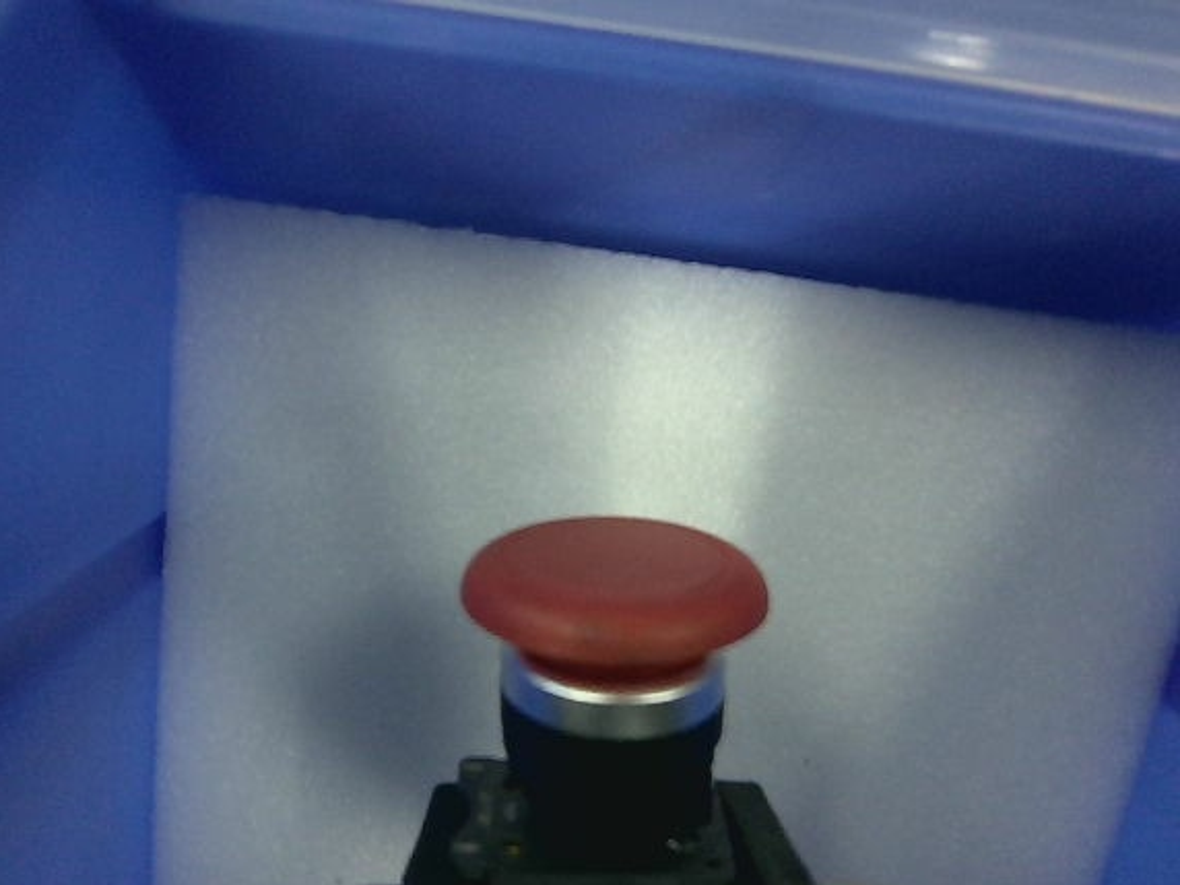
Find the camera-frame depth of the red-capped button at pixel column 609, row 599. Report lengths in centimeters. ~12.8 cm
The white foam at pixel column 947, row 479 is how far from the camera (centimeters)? ~16.2 cm
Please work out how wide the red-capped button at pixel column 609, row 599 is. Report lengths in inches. ~1.7 in
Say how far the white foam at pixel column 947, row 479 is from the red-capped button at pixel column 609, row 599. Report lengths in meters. ~0.071 m
